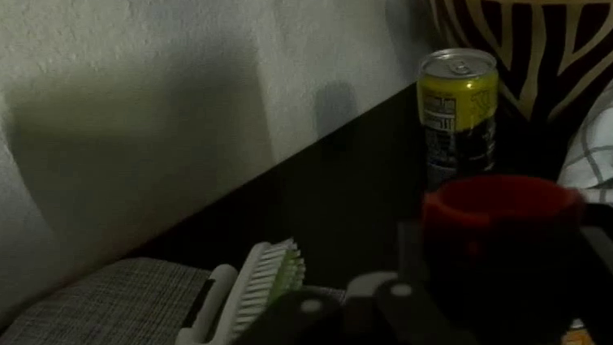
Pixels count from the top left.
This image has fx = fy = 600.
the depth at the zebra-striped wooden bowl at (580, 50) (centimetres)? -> 51.3
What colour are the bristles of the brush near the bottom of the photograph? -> White and green
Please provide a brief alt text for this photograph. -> A drink can, a brush and a red-rimmed object are seen on a dark surface beside a pale textured wall in dim light.
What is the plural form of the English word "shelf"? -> The plural form of "shelf" is "shelves".
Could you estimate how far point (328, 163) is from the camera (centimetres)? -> 62.7
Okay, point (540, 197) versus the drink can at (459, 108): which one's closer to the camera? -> point (540, 197)
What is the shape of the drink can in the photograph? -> The drink can is cylindrical.
